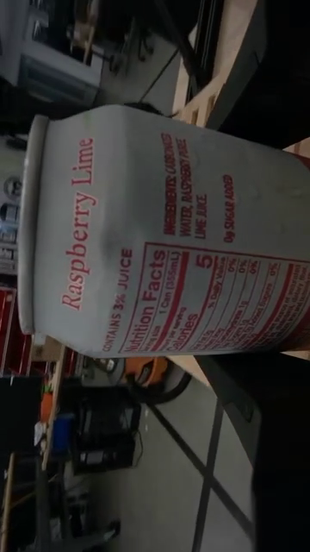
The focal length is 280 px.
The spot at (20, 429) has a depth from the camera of 128.8 inches.
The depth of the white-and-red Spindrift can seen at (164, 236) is 2.3 inches.
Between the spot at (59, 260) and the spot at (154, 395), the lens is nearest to the spot at (59, 260).
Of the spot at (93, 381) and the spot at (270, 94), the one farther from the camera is the spot at (93, 381).
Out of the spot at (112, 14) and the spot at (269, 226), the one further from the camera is the spot at (112, 14).
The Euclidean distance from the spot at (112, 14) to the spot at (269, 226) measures 191.9 inches.
